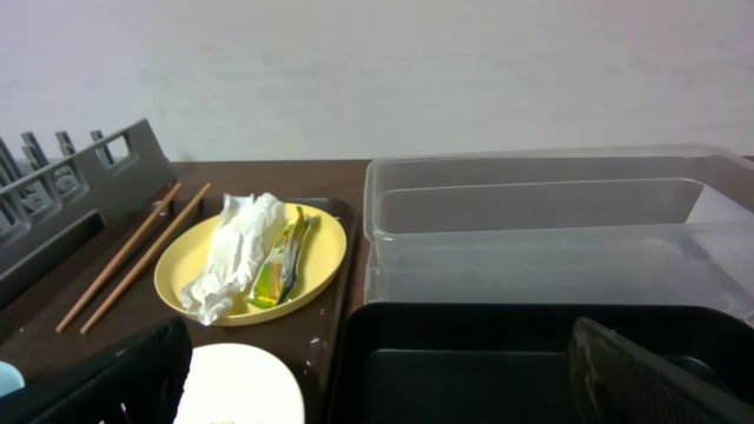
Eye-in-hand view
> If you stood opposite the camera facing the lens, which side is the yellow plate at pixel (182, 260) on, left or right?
right
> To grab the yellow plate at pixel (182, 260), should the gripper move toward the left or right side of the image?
left
